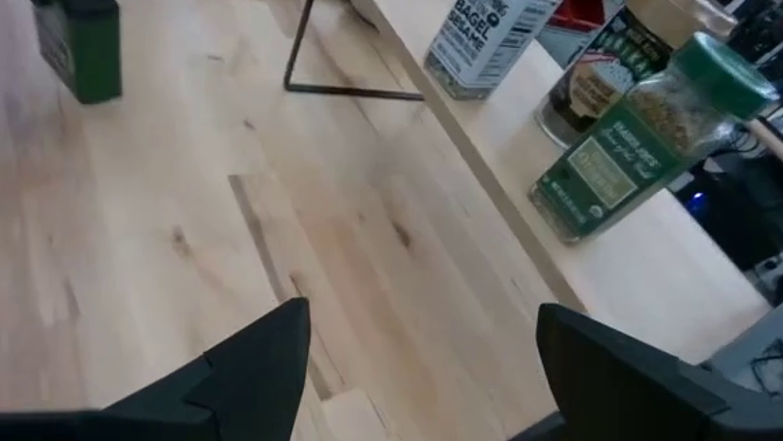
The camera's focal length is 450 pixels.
[request] Quick one, camera's view: which side of the green-lidded spice jar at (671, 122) is farther from the gripper, left or right?
[reply] right
[request] To push the round green lid off the nearer of the photo's left and right edges, which side of it do I poke, right or left?
[reply] left
[request] If the robot shifts sideways to the camera's left, does it go toward or away from the round green lid?
[reply] away from
[request] In a left-to-right scan of the image, is the green-lidded spice jar met after or before the midpoint?
[reply] after
